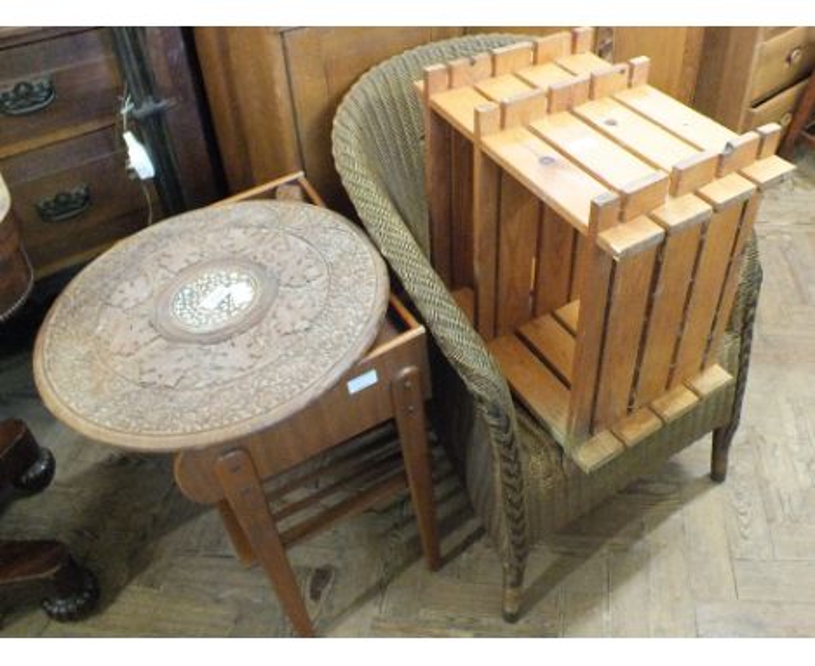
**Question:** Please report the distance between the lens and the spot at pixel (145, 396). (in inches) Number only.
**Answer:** 49.7

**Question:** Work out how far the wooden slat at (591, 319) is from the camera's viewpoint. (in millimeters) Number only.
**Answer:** 1269

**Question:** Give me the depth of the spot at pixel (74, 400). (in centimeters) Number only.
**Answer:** 126.8

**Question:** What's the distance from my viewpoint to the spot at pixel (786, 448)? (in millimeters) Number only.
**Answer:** 1860

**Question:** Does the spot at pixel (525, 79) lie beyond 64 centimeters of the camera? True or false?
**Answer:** true

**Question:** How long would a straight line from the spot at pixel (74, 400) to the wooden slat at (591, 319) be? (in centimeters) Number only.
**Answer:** 59.0

